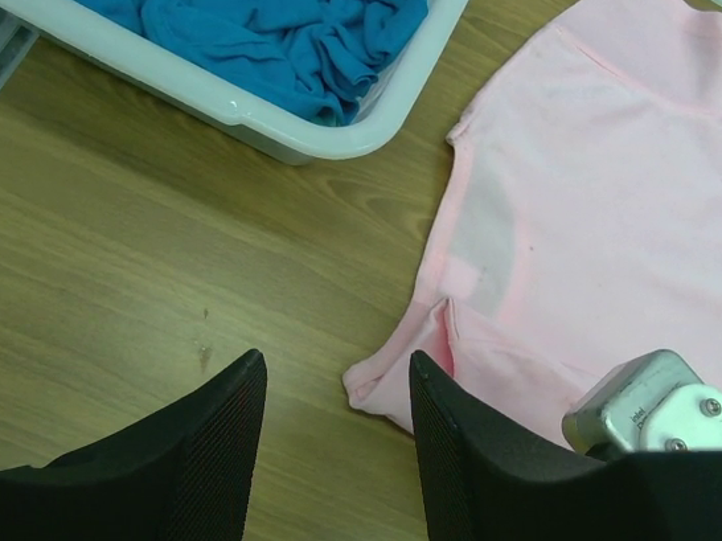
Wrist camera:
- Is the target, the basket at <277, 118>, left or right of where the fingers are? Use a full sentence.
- In the photo, the basket at <277, 118> is found to the left of the gripper.
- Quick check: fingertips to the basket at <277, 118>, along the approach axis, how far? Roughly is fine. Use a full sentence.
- Ignoring sideways offset, the basket at <277, 118> is ahead of the fingertips along the tool axis by 12 cm.
